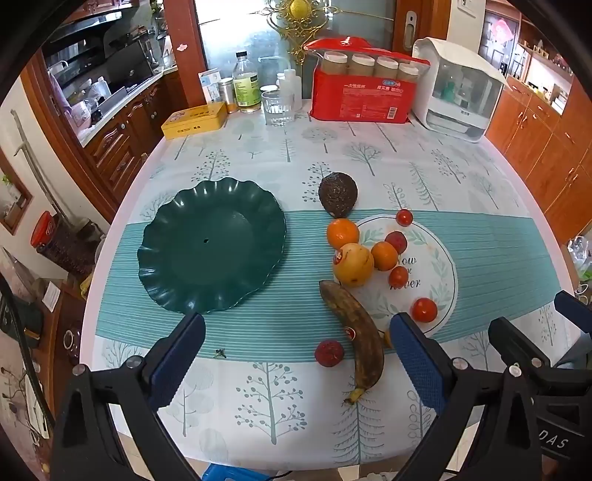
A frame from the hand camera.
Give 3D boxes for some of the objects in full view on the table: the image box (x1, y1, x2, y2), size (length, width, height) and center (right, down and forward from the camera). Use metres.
1. dark avocado: [319, 172, 358, 218], [0.057, 0.053, 0.056], [0.065, -0.062, 0.342] m
2. dark green scalloped plate: [138, 178, 286, 314], [0.237, 0.228, 0.022], [-0.135, -0.002, 0.330] m

